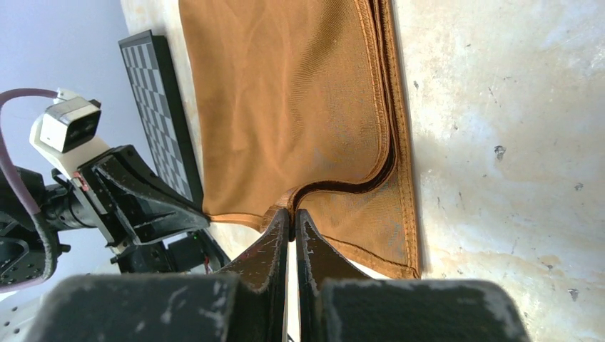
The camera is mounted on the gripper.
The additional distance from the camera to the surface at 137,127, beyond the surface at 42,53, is 14.3 centimeters.
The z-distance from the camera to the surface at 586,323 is 10.9 centimeters.
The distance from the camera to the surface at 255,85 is 25.0 centimeters.
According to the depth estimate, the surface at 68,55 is 61.9 centimeters from the camera.
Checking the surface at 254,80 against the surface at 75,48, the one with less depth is the surface at 254,80.
